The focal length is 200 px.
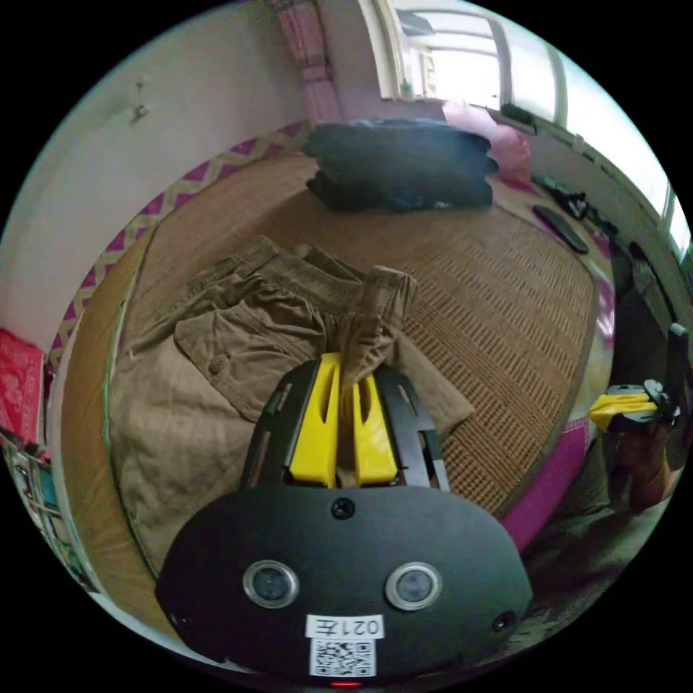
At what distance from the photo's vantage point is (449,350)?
1.059 feet
